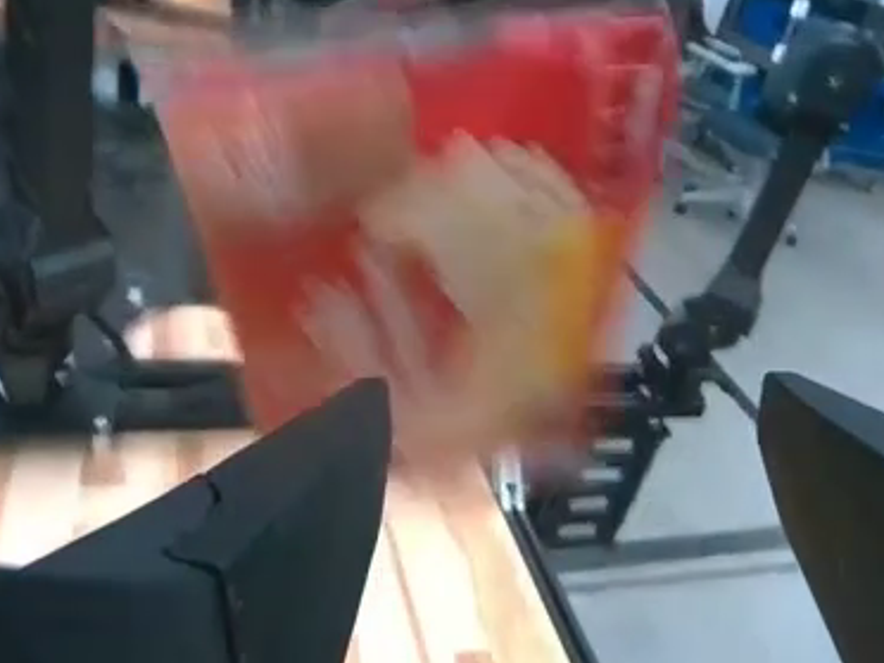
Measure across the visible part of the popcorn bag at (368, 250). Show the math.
Real size ≈ 9.4 cm
Endpoints: (212, 271), (645, 214)
Apparent size = √((645 − 212)² + (271 − 214)²) = 437 px
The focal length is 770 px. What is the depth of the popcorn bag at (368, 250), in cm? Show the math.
Distance = focal length × real size / apparent size = 770 × 9.4 / 437 = 16.6 cm
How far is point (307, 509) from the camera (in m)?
0.073
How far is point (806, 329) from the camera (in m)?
3.284
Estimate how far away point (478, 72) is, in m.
0.147
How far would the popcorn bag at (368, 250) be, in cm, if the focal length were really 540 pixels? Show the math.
Distance = focal length × real size / apparent size = 540 × 9.4 / 437 = 11.6 cm
